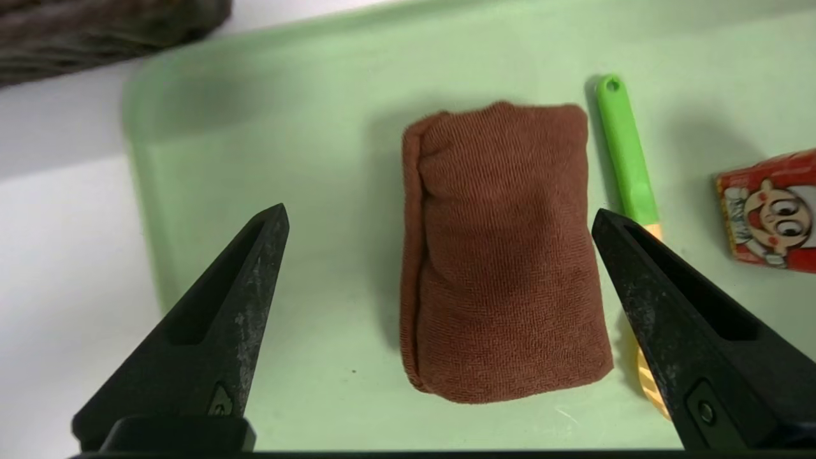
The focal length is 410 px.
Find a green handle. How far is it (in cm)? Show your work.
Position in the image: (613, 97)
Edges: (610, 154), (641, 147)
Apparent size = sqrt((641 - 610)^2 + (154 - 147)^2) = 32 px
Real size ≈ 1.5 cm
Depth = focal length * real size / apparent size = 410 * 1.5 / 32 = 19.2 cm
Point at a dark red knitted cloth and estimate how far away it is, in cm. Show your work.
Position in the image: (505, 340)
Edges: (481, 110), (511, 398)
Apparent size = sqrt((511 - 481)^2 + (398 - 110)^2) = 290 px
Real size ≈ 11.6 cm
Depth = focal length * real size / apparent size = 410 * 11.6 / 290 = 16.4 cm
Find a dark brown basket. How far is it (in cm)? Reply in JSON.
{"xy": [148, 29], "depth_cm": 18.2}
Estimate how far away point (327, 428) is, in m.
0.220
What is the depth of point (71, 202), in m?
0.225
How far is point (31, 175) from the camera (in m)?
0.225
